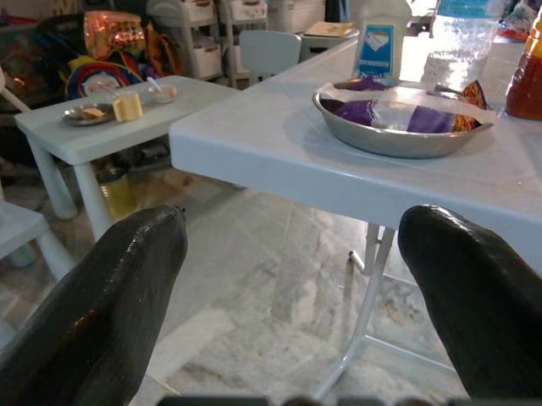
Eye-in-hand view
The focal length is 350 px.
How far away does the spot at (210, 351) sit from the point where this was shot?
about 0.96 metres

How far away from the viewer does the plate at (389, 142) sit?
about 0.29 metres

How much farther away does the spot at (210, 299) sit than the spot at (331, 139)?
about 0.77 metres

Let me know the depth of the spot at (415, 212).
about 0.10 metres

I want to know how far the spot at (233, 341) is from the camera.
about 0.98 metres

Tell me which of the spot at (337, 297) and the spot at (339, 203) is more distant from the lens.
the spot at (337, 297)

Next, the distance between the spot at (415, 212) and the plate at (389, 142).
about 0.21 metres

Roughly how far is the spot at (210, 299) from the spot at (337, 297) in the actual scene?
about 0.41 metres

